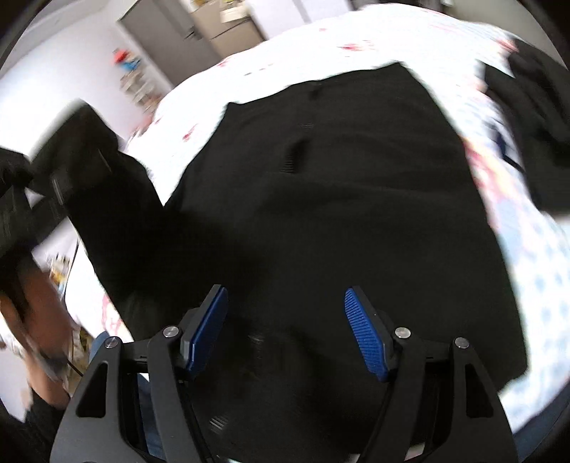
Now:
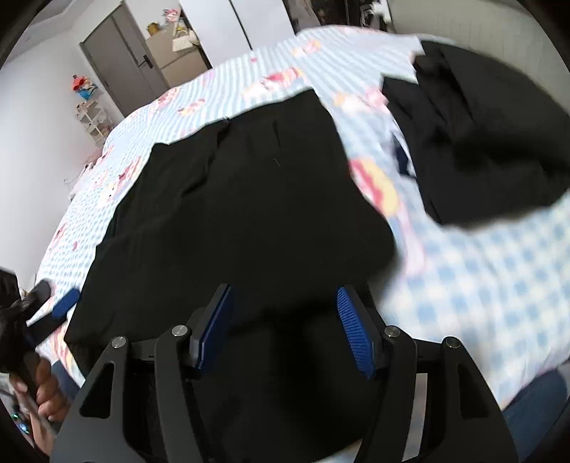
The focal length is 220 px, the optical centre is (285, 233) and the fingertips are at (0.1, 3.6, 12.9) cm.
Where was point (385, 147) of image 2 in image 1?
[486, 131]
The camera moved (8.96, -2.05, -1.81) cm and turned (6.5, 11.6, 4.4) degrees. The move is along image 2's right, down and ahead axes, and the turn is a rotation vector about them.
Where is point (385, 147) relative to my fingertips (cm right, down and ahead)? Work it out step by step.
Match in image 1: (486, 131)
Lens distortion: too large to triangulate
Estimated depth: about 26.5 cm
Right of the camera: about 13.9 cm
Down from the camera: about -11.8 cm
Offset = (right, down, depth) - fingertips = (13.9, -11.8, 26.5) - (0.1, 3.6, 12.9) = (13.8, -15.4, 13.6) cm
Between the fingers? no
